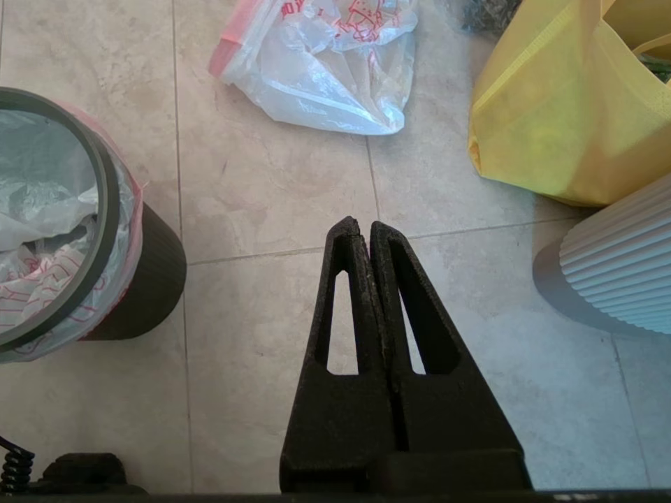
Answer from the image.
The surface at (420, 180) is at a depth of 68.4 centimetres.
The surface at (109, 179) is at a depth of 42.2 centimetres.
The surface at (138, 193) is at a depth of 45.6 centimetres.
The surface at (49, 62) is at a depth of 77.7 centimetres.
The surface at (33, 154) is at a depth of 46.3 centimetres.
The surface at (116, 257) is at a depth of 42.0 centimetres.
